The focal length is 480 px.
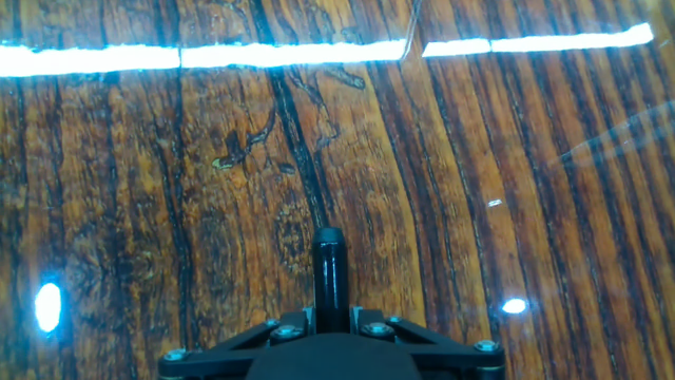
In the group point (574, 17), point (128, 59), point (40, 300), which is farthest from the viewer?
point (574, 17)

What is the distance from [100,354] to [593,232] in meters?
0.295

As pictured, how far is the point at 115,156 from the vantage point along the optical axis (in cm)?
28.6

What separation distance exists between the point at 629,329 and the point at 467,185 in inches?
4.96

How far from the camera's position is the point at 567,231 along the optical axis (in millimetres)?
292

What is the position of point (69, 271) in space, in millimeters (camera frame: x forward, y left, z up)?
(273, 155, -49)

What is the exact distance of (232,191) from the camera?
286 mm

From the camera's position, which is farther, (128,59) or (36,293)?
(128,59)

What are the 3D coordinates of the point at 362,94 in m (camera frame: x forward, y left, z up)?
(0.302, -0.014, 0.058)

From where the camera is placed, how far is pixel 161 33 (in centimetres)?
30.3

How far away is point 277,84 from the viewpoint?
11.83 inches

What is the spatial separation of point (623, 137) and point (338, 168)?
184mm

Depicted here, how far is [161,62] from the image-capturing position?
11.78 inches

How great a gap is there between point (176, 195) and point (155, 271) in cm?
4.5

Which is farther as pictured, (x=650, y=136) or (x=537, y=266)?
(x=650, y=136)

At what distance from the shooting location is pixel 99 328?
0.878 ft

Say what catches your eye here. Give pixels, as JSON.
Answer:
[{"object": "black butt", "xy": [329, 263]}]

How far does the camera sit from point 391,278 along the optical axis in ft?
0.923
